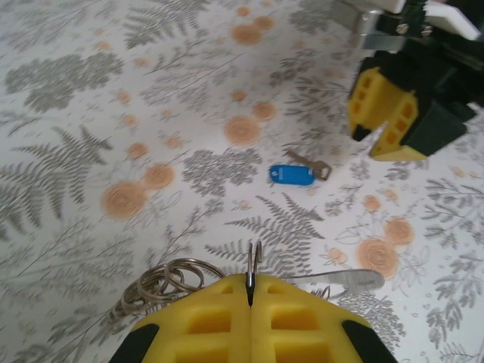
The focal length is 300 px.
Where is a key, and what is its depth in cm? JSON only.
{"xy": [321, 170], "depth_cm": 32.4}
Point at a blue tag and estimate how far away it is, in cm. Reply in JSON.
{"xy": [283, 174], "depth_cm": 31.4}
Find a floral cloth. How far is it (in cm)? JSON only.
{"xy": [150, 113], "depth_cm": 33.7}
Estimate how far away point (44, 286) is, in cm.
24.1
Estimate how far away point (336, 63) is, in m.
0.412
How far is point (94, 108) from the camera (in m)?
0.332
